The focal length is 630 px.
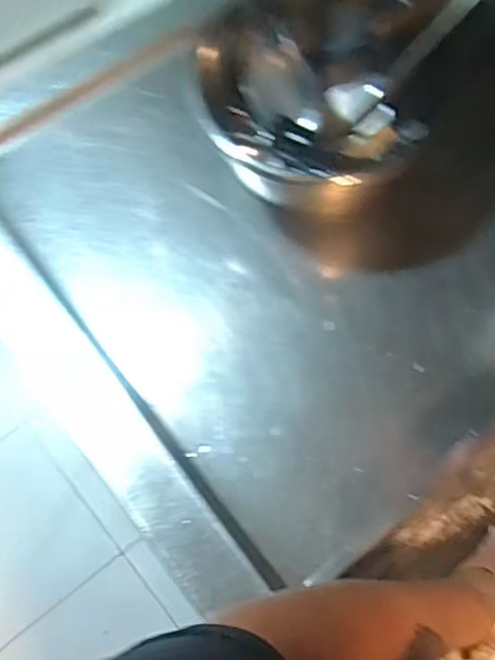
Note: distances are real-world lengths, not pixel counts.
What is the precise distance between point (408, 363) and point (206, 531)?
0.270 m

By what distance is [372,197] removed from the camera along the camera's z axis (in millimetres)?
746

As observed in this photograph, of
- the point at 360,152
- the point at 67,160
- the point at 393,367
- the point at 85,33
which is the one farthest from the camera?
the point at 85,33

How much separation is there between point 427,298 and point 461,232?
3.11 inches

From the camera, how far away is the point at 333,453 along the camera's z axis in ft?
2.058

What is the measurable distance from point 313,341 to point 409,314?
0.355ft

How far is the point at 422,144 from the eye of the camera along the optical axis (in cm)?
70.4

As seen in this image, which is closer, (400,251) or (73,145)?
(400,251)

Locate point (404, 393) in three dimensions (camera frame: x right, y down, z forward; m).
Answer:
(0.161, 0.065, 0.640)

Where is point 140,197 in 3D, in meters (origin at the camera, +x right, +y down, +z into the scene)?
(-0.125, -0.153, 0.804)

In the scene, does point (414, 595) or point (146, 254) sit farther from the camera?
point (146, 254)

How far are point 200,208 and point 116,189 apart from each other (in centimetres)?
10.3

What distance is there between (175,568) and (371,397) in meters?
0.258

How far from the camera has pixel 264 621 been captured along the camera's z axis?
0.321 meters

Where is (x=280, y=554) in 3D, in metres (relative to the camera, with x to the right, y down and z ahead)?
(0.032, 0.213, 0.580)

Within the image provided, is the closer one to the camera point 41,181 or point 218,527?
point 218,527

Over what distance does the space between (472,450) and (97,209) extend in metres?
0.512

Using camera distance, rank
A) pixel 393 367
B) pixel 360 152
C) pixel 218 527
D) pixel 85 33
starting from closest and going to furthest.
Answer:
1. pixel 218 527
2. pixel 393 367
3. pixel 360 152
4. pixel 85 33

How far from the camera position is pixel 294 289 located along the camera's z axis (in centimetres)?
71.7

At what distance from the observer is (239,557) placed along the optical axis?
22.81 inches

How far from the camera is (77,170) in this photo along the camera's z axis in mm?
812

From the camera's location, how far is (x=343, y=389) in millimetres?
655

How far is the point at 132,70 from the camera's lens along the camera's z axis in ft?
2.674
